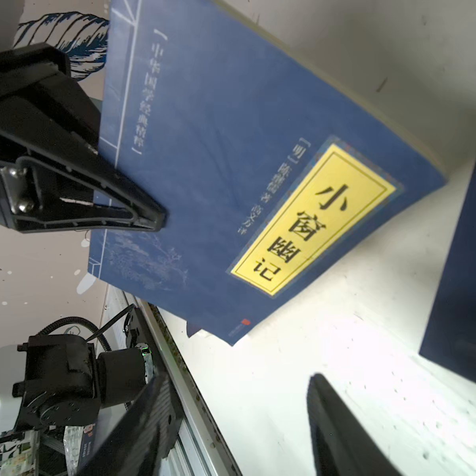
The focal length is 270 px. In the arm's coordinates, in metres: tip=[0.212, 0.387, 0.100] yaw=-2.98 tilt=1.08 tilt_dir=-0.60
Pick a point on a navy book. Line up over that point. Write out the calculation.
Navy book: at (275, 167)
Where the gripper would land: (365, 354)
Error right in the picture: about 0.010 m, ignoring height (the point only appears left of the landing spot because of the viewpoint)
Error up in the picture: about 0.077 m
Picture right, in the arm's axes = (cos(yaw), sin(yaw)) = (cos(-2.98), sin(-2.98)) = (-0.987, -0.161)
Picture up, in the arm's axes = (-sin(yaw), cos(yaw)) = (0.161, -0.987)
Move = error right * picture right + error up * picture up = 0.010 * (-0.987, -0.161) + 0.077 * (0.161, -0.987) = (0.003, -0.078) m
Target = tip + move = (0.212, 0.387) + (0.003, -0.078) = (0.215, 0.309) m
Length of the move = sqrt(0.003^2 + (-0.078)^2) = 0.078 m
Lined up before the move (within 0.02 m)? 0.078 >= 0.02, so no
